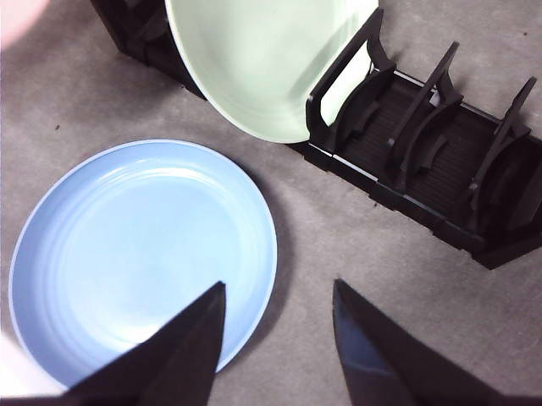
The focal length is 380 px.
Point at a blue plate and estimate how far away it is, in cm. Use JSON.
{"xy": [140, 249], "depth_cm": 31.0}
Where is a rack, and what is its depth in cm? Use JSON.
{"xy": [423, 144], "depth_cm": 31.8}
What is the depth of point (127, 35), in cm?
36.3
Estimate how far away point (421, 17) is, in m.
0.391
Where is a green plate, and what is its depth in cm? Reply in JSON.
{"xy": [263, 59], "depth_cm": 30.3}
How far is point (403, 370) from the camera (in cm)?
7.2
